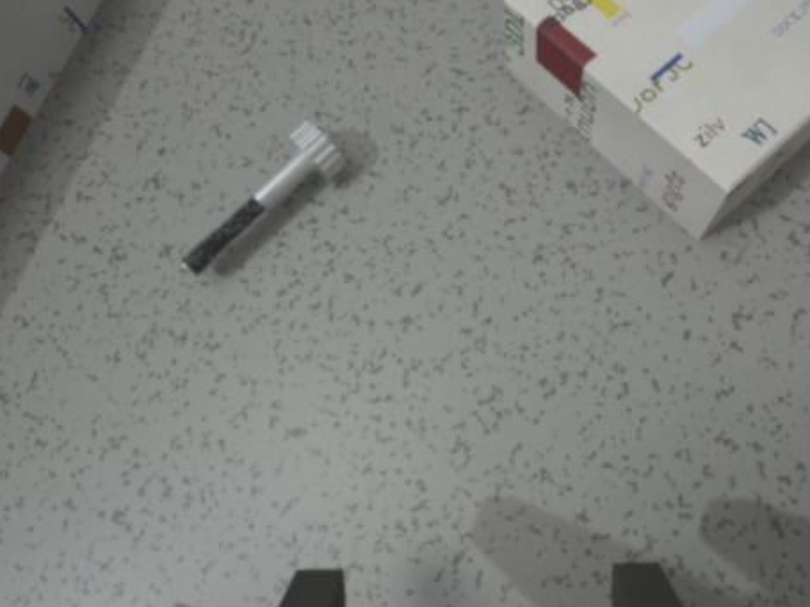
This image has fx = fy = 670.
Query: Across and up/down, how far is the bolt from where the TCP is pointing, in metres?
Result: 0.047 m left / 0.047 m up
Query: Before grasping the box located at (732,15), should you move the gripper right? (yes/no)
Result: yes
Query: The box located at (732,15) — how far ahead of the fingertips along the approach axis, in metres?
Result: about 0.063 m
